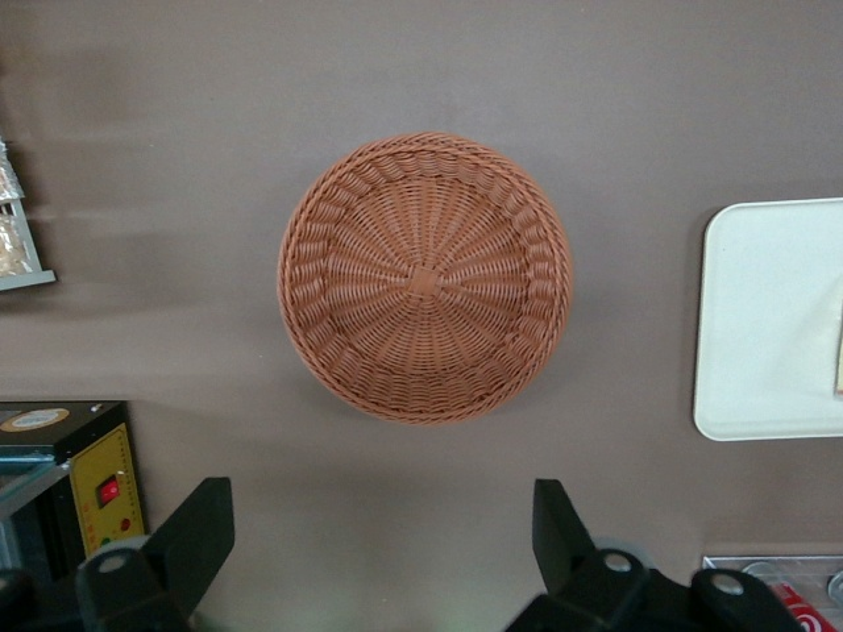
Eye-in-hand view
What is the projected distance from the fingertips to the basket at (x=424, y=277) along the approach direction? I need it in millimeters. ~395 mm
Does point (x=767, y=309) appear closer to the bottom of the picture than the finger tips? no
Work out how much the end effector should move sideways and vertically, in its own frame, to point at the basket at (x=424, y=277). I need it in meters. right: 0.014 m, up: 0.036 m
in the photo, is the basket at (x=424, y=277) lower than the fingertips no
